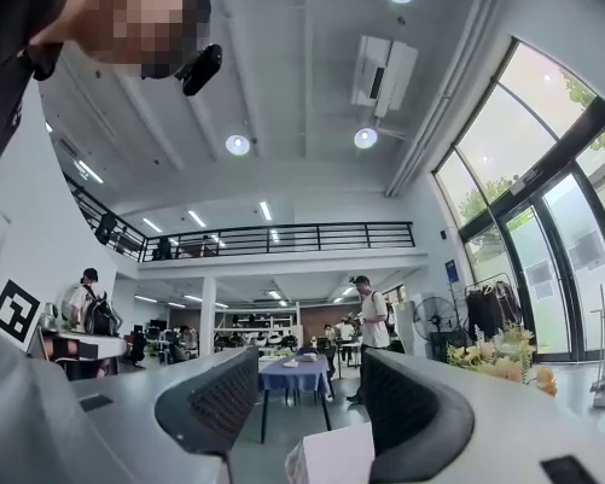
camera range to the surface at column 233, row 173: 536.1 cm.
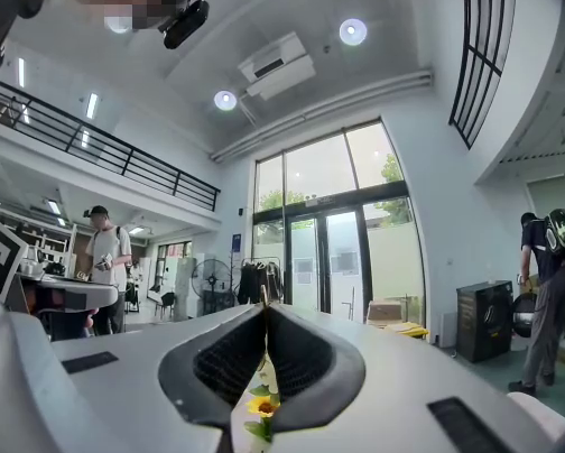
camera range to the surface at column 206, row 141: 450.1 cm.
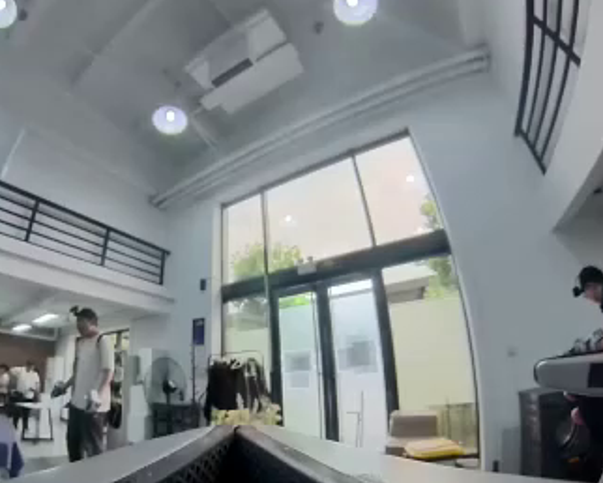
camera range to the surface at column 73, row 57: 340.7 cm.
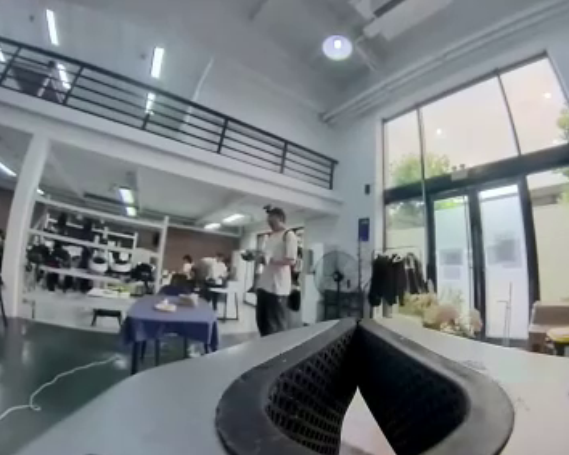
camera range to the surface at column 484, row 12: 228.0 cm.
